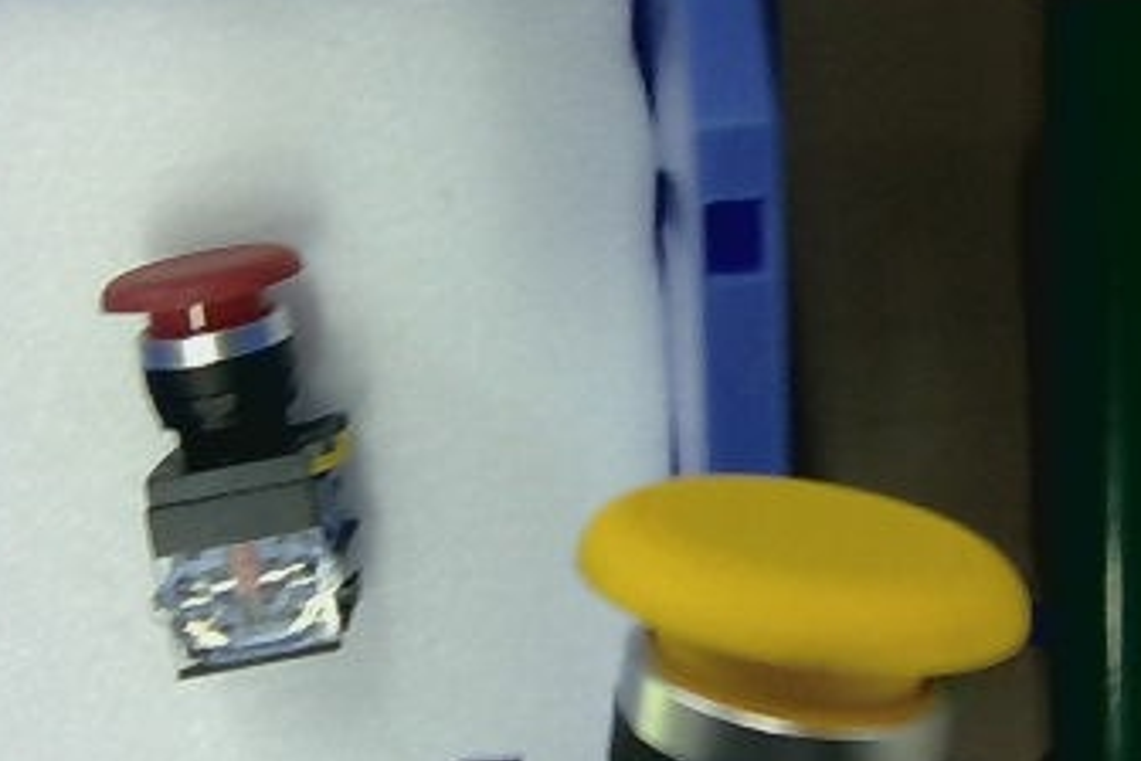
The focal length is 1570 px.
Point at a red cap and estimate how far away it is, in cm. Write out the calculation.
Location: (188, 293)
Endpoints: (107, 311), (297, 273)
Apparent size = sqrt((297 - 107)**2 + (311 - 273)**2) = 194 px
Actual size ~ 3.6 cm
Depth = focal length * actual size / apparent size = 1570 * 3.6 / 194 = 29.1 cm
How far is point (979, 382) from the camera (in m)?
0.357
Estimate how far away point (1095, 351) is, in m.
0.290
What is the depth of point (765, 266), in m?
0.216
